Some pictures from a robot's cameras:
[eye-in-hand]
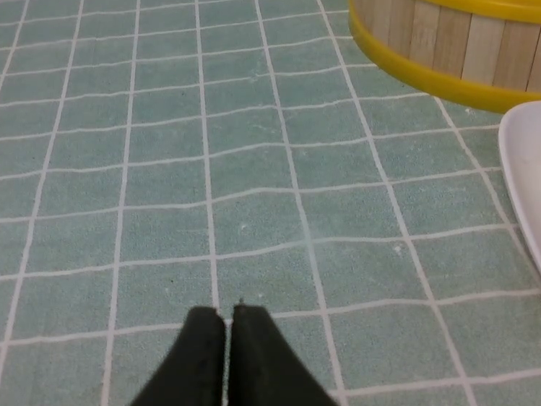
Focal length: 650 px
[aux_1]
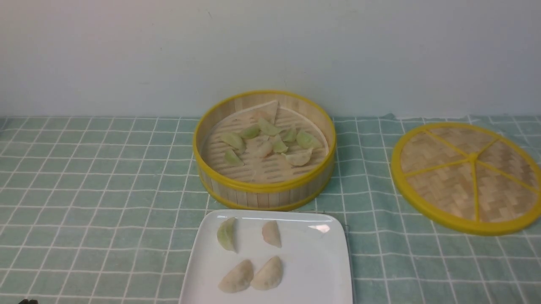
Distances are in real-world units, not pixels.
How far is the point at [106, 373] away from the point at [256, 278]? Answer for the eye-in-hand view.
7.9 centimeters
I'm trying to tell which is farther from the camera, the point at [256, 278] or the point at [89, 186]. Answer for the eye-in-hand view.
the point at [89, 186]
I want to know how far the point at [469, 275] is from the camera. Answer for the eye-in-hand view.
29.7 centimeters
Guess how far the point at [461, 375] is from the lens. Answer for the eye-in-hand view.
26.1 centimeters
